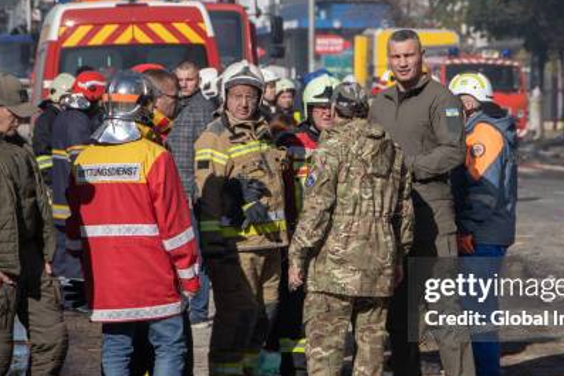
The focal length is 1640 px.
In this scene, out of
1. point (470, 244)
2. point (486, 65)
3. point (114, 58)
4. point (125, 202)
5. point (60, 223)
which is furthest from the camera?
point (486, 65)

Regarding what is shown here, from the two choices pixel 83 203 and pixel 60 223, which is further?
pixel 60 223

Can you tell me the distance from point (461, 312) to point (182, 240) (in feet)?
6.74

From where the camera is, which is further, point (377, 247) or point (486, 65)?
point (486, 65)

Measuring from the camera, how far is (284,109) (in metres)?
11.8

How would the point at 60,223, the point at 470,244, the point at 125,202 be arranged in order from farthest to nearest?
the point at 60,223, the point at 470,244, the point at 125,202

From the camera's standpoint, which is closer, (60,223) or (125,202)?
(125,202)

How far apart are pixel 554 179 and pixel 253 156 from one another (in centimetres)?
2363

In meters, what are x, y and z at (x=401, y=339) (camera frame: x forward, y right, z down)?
(8.99, 0.66, 0.84)

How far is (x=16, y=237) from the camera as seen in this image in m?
7.76

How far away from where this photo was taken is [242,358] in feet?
29.8

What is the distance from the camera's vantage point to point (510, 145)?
31.8ft

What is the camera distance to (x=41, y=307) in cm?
795

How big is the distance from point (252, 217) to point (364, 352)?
1.03 metres

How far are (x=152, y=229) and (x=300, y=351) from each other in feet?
7.64

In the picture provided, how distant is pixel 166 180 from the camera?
776 cm

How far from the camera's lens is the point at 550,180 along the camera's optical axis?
31413 millimetres

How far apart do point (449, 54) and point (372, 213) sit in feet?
116

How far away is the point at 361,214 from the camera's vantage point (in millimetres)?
8280

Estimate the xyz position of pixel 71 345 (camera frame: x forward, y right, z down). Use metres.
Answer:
(11.66, -1.49, 1.12)

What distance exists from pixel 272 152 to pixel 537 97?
4916 centimetres

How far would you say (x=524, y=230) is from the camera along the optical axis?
19825 millimetres

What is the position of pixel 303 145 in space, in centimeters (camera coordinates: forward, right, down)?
(994, 13, -26)
